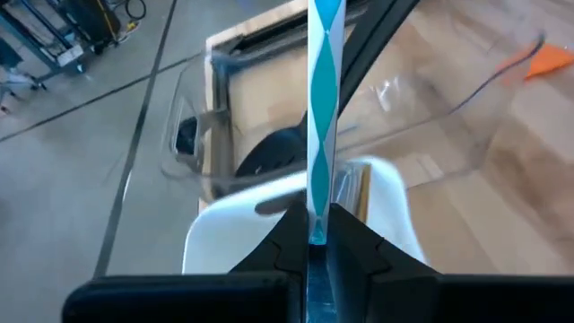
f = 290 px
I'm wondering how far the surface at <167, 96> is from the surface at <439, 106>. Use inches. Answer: 94.5 in.
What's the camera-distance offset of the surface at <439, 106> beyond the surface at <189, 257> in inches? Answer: 4.4 in.
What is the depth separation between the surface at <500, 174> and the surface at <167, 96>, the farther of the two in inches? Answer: 83.4 in.
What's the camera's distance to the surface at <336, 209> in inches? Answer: 3.9 in.
